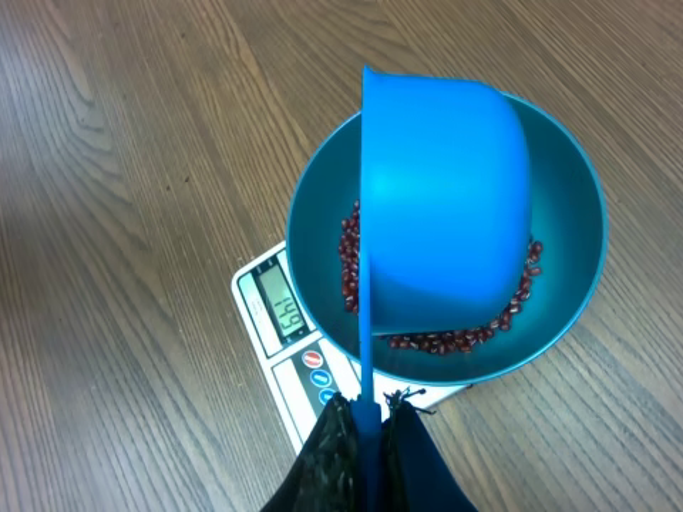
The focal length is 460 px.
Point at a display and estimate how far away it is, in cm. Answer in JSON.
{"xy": [278, 292], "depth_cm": 34.2}
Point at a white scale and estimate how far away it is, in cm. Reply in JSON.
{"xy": [309, 370], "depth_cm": 31.9}
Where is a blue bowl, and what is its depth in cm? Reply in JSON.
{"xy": [568, 225], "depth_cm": 26.2}
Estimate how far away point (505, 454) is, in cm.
29.6
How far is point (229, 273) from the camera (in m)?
0.372
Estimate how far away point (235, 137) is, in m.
0.412
